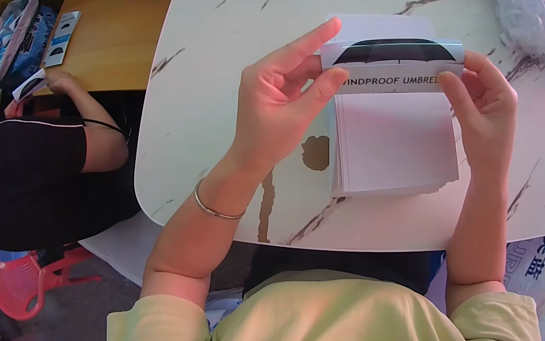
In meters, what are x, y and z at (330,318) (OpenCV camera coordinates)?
(0.052, 0.142, 0.218)

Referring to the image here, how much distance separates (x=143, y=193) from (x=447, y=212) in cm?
41.3

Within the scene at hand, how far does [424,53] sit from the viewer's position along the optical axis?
0.162 metres

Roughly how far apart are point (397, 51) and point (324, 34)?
0.058 metres

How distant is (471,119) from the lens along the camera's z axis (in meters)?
0.161

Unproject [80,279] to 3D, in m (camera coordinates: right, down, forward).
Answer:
(-1.001, 0.593, 1.011)

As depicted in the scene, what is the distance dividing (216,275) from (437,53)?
3.786 ft

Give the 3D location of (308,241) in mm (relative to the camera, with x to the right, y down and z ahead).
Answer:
(43, 87, 312)

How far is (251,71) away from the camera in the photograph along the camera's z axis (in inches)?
7.19

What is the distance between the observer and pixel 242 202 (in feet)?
0.806

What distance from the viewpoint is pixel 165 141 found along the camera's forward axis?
336mm

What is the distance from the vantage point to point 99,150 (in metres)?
0.446

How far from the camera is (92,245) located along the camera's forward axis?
74.8 cm

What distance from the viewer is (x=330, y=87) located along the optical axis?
18.2 centimetres

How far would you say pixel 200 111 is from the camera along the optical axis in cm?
33.1
